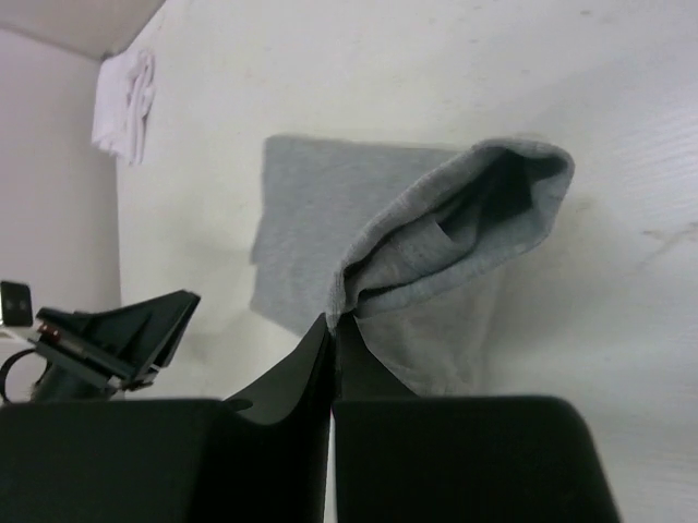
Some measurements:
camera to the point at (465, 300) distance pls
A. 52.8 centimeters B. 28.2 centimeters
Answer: B. 28.2 centimeters
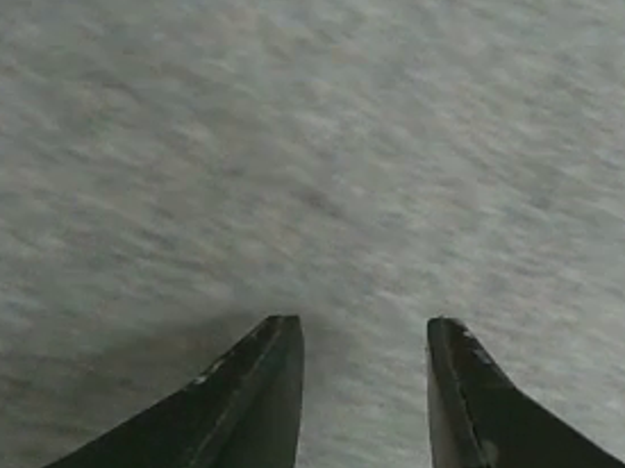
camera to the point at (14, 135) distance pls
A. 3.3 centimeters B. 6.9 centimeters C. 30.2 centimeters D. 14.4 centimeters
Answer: D. 14.4 centimeters
